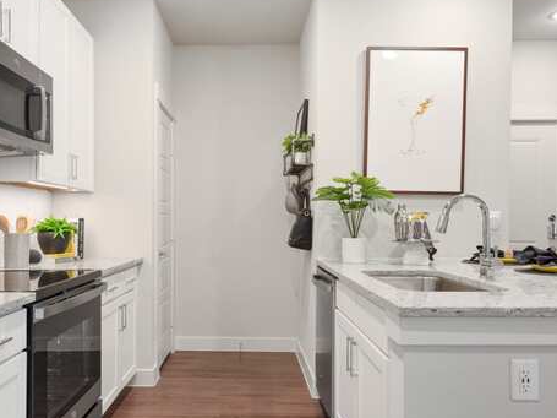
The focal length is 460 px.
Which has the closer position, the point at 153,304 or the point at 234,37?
the point at 153,304

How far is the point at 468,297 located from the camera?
1554 millimetres

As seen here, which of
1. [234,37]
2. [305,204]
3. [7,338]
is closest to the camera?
[7,338]

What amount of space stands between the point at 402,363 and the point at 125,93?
2573 mm

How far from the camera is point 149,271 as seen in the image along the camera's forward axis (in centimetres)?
313

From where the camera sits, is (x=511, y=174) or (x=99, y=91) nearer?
(x=99, y=91)

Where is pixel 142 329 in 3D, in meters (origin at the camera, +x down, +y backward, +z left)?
(0.82, -3.11, 0.93)

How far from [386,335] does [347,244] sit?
1.26 metres

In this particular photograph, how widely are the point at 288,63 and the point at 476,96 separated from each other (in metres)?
1.72

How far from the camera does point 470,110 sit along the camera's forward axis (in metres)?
3.04

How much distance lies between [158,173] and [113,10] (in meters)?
1.16

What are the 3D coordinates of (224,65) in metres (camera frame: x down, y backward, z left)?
(-1.28, -4.16, 0.49)

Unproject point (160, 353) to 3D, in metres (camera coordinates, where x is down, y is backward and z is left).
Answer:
(1.11, -3.47, 0.90)

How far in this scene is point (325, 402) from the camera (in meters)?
2.62

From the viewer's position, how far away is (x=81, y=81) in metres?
2.82

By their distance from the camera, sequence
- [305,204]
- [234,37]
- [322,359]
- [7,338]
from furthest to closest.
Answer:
[234,37], [305,204], [322,359], [7,338]

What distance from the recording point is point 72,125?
2701 mm

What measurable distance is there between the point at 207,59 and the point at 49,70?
1947mm

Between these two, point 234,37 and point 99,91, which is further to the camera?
point 234,37

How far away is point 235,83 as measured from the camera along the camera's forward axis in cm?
416

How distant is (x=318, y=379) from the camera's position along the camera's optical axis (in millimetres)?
2853

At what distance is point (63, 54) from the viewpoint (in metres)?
2.55

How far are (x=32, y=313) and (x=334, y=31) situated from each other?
2.43 meters
